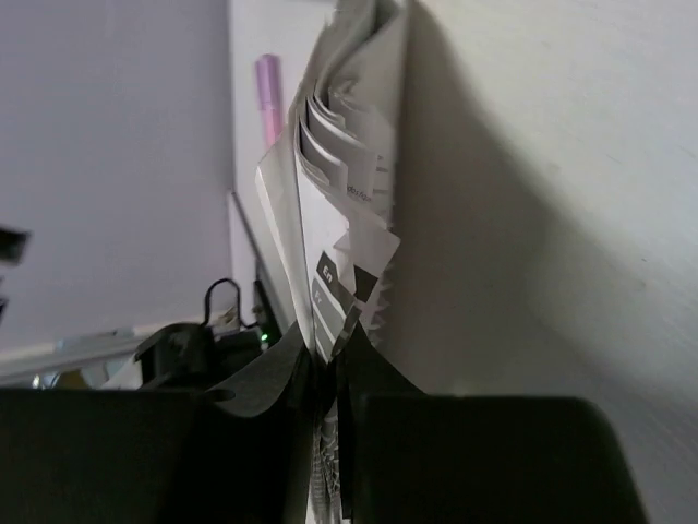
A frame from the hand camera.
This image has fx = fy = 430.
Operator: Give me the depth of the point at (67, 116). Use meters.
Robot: 0.558 meters
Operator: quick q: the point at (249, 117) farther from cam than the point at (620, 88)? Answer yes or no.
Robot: yes
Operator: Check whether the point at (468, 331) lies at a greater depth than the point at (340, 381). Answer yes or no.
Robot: yes
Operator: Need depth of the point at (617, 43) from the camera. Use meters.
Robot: 0.103 meters
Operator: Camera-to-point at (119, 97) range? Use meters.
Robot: 0.567 meters
